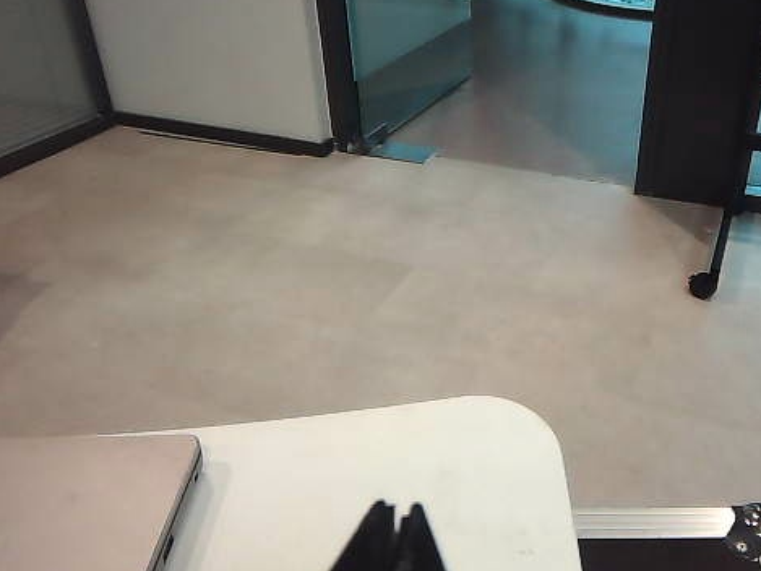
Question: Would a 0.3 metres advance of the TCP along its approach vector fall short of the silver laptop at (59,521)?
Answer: no

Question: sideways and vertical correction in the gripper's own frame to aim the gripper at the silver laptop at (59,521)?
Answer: Move 0.192 metres left and 0.217 metres down.

